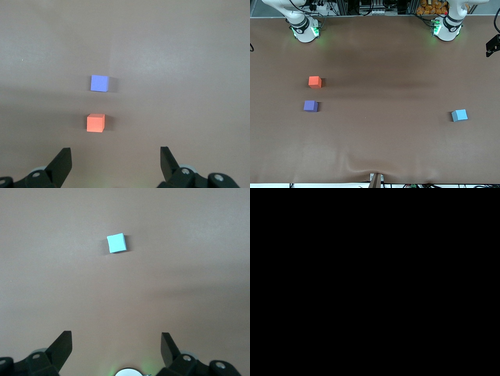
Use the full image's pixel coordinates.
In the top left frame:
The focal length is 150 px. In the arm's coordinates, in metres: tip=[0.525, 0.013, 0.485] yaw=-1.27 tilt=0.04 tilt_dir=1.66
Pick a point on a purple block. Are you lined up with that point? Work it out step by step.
Purple block: pixel (99, 83)
Where the gripper would land: (126, 96)
Offset right in the picture ≈ -0.100 m
Offset up in the picture ≈ 0.059 m
Picture right, in the arm's axes = (cos(yaw), sin(yaw)) = (cos(-1.27), sin(-1.27)) = (0.296, -0.955)
Picture up, in the arm's axes = (-sin(yaw), cos(yaw)) = (0.955, 0.296)
Move = offset right × picture right + offset up × picture up = -0.100 × (0.296, -0.955) + 0.059 × (0.955, 0.296) = (0.027, 0.113) m
Target = tip + move = (0.525, 0.013) + (0.027, 0.113) = (0.552, 0.126) m
Length of the move = √(0.027² + 0.113²) = 0.116 m
Lined up (within 0.02 m)? 0.116 ≥ 0.02, so no
